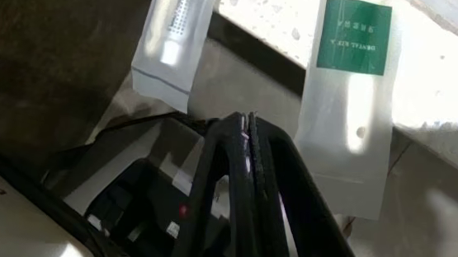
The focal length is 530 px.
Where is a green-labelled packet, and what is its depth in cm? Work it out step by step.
Pixel: (351, 63)
Endpoints: (315, 29), (401, 41)
Apparent span = √((401 - 315)² + (41 - 29)²) = 87 px
Real span ≈ 3.6 cm
Distance = focal length × real span / apparent span = 530 × 3.6 / 87 = 21.9 cm
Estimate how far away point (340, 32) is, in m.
0.215
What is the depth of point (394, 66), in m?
0.219
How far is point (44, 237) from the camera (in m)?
0.308
